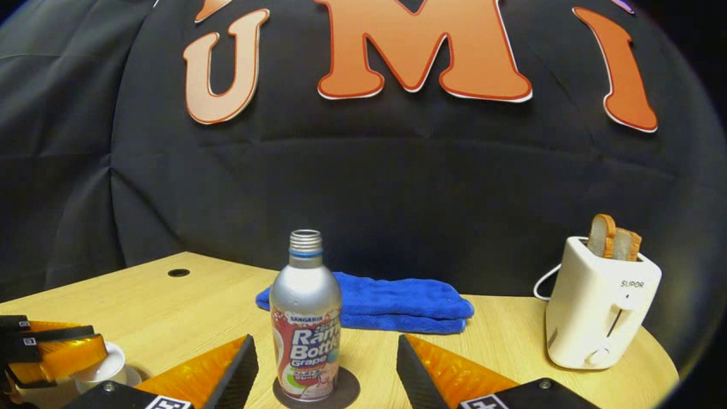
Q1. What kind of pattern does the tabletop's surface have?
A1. It has a light wood-grain pattern.

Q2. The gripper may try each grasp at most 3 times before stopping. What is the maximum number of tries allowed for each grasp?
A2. 3 tries

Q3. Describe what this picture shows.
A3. A robot gripper with orange fingers faces a light wooden table holding a metallic bottle, a folded blue cloth and a white toaster with bread, in front of a black backdrop with orange letters.

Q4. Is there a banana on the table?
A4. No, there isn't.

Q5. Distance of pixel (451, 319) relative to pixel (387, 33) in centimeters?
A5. 43.1

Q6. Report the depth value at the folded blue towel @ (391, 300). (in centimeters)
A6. 31.9

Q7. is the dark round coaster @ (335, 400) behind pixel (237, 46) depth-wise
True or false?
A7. False.

